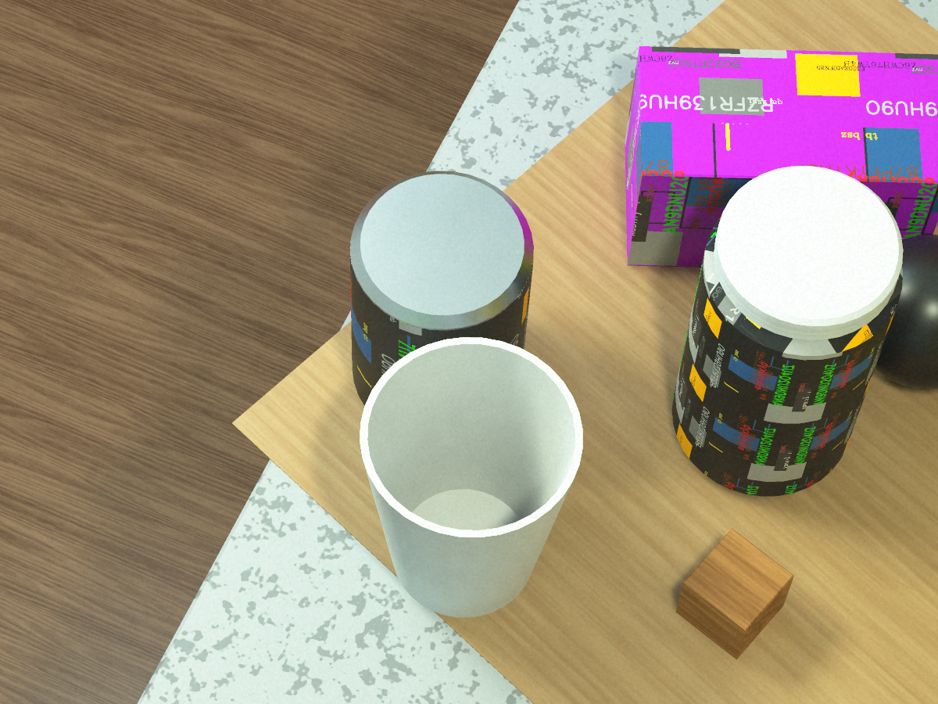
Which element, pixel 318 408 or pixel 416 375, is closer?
pixel 416 375

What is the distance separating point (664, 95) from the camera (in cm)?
113.1

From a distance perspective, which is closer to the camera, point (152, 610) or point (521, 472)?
point (521, 472)

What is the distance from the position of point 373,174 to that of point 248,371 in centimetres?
18.8

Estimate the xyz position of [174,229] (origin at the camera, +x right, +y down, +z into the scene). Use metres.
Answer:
(-0.216, -0.090, 1.926)

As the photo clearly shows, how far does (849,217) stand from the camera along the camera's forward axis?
39.98 inches

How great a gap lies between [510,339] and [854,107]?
187mm

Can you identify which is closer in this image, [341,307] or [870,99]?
[870,99]

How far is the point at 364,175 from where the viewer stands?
1.953 m

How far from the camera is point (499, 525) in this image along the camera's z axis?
111.2 centimetres

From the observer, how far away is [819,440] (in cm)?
108.1

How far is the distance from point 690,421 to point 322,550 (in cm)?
16.4

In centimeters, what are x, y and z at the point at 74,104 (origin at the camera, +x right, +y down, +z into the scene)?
(-29.6, -18.6, 197.5)

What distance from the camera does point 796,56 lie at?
3.748ft

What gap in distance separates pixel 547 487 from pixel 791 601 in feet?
0.396

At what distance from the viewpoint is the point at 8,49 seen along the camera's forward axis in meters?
1.996

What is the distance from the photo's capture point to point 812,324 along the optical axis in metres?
0.994
